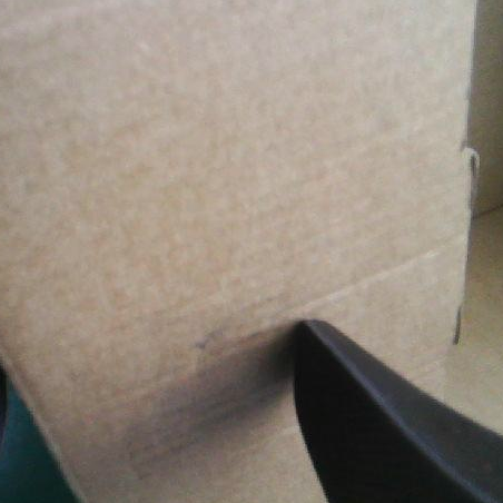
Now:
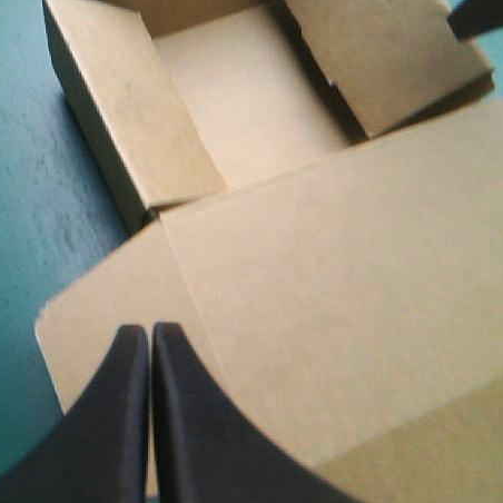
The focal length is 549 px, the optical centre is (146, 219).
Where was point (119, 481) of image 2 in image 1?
on the gripper
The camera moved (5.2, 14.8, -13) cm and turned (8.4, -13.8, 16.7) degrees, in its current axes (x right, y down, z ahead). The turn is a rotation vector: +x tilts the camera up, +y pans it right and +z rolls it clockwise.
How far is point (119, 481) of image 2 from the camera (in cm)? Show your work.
Match in image 1: it moves with the camera, so can't triangulate
Depth by eye ≈ 6.4 cm
